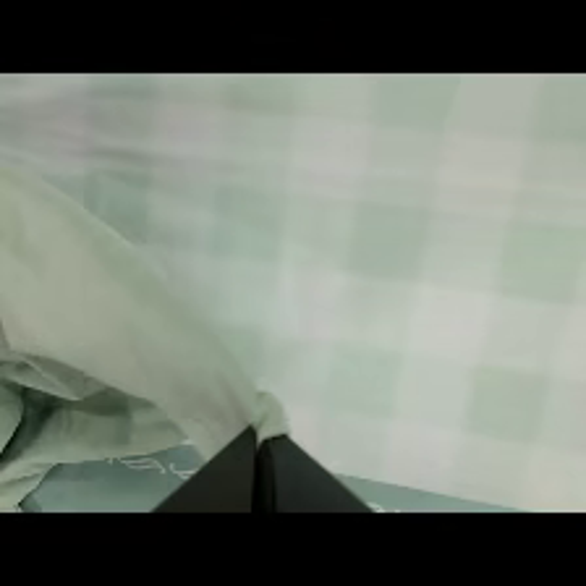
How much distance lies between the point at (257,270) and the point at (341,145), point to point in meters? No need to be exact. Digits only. 0.08
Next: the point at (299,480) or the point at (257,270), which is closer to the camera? point at (299,480)
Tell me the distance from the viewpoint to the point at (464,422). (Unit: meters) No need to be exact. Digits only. 0.34
